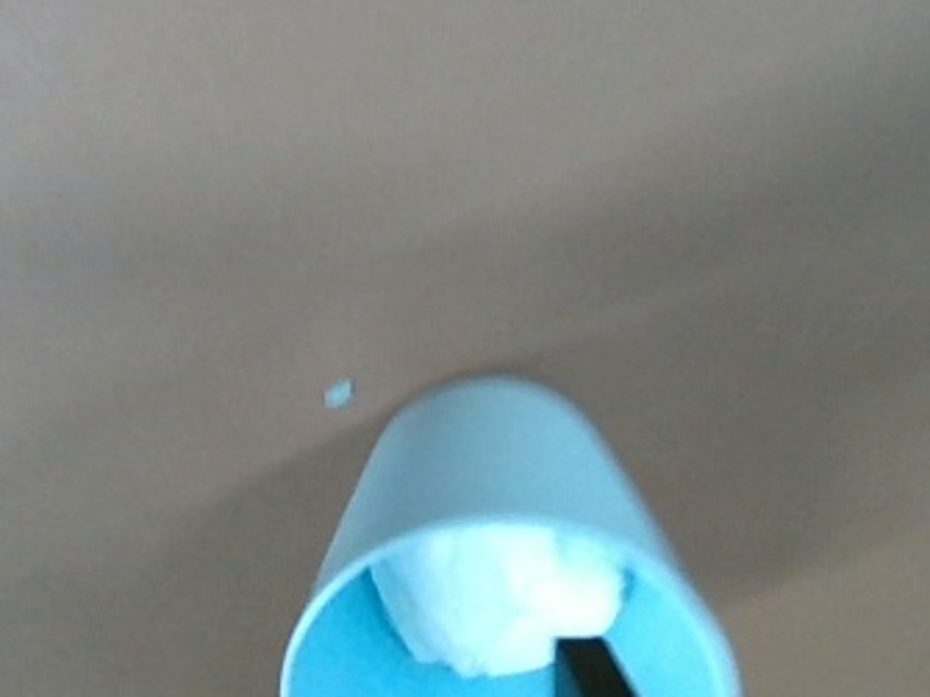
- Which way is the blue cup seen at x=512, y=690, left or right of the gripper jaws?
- Measured against the claw, the blue cup seen at x=512, y=690 lies right.
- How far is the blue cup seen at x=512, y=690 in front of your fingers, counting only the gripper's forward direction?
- The gripper's remaining advance to be level with the blue cup seen at x=512, y=690 is 5.5 cm.
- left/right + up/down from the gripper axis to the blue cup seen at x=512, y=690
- In the gripper's frame, pointing the fingers straight at the blue cup seen at x=512, y=690 calls for a shift of 5.1 cm right and 3.5 cm down.
